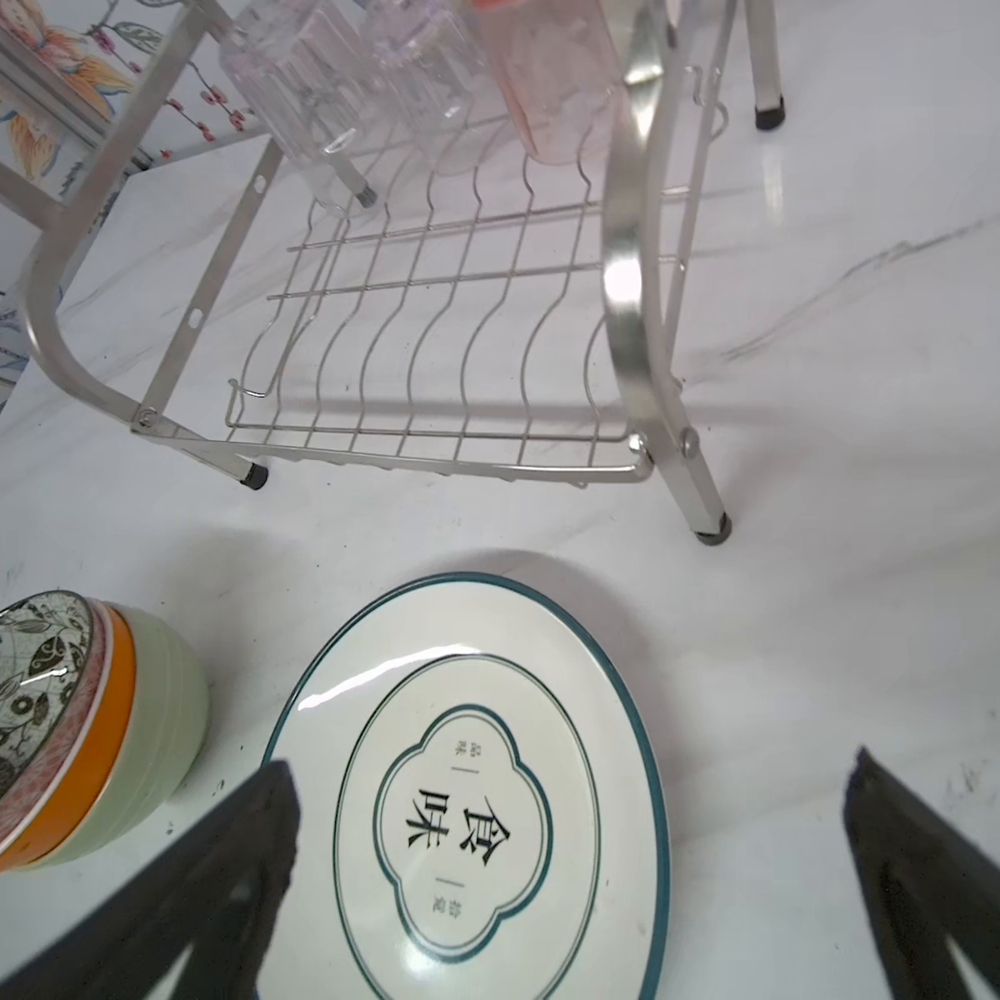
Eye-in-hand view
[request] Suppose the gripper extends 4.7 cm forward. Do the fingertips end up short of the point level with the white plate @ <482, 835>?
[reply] Yes
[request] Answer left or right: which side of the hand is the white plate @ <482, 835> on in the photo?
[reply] Left
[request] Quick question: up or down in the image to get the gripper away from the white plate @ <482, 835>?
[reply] Up
